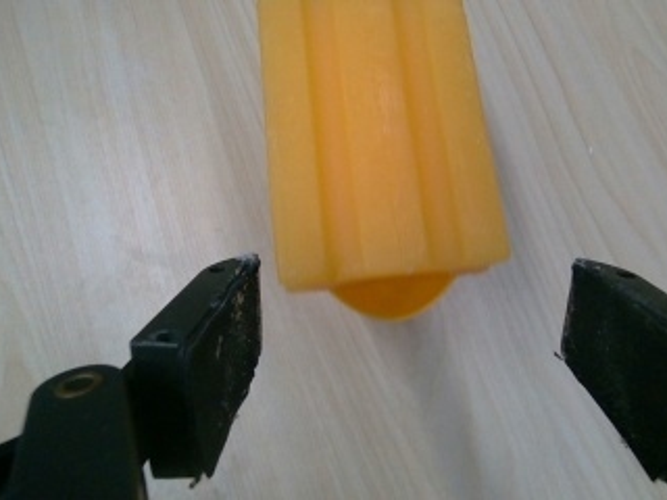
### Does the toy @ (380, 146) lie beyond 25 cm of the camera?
no

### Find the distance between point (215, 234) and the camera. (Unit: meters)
0.227 m

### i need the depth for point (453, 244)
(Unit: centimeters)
13.5 cm

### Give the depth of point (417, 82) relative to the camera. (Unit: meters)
0.146 m

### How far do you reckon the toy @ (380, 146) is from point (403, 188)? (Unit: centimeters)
1.5 cm

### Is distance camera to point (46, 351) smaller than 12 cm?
no

